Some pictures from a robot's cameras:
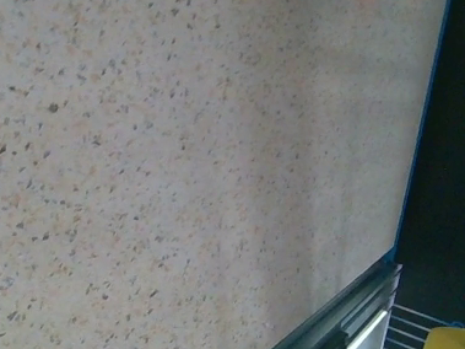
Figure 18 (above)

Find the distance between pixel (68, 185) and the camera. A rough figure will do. 170 mm
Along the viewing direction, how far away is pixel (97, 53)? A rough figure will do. 168 mm
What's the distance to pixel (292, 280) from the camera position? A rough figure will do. 379 mm
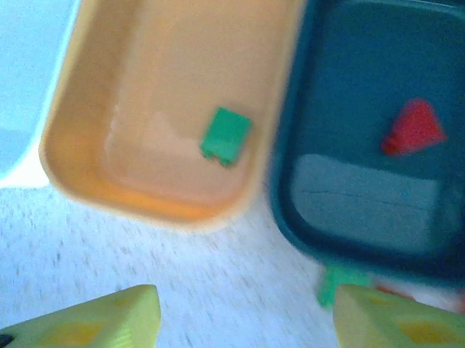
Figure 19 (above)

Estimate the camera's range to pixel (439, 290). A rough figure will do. 185 mm
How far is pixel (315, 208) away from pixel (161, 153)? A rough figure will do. 139 mm
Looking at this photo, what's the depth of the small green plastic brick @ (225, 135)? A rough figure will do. 263 mm
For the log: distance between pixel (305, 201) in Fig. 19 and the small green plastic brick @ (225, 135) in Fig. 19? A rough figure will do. 84 mm
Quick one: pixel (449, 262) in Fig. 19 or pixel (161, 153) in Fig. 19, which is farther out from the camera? pixel (161, 153) in Fig. 19
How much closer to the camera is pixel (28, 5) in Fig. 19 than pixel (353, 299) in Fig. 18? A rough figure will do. 222 mm
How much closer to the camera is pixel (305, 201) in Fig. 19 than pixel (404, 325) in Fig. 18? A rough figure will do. 447 mm
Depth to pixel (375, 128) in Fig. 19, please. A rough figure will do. 263 mm
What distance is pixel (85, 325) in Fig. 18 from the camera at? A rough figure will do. 194 mm
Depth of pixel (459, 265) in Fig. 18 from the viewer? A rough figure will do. 666 mm
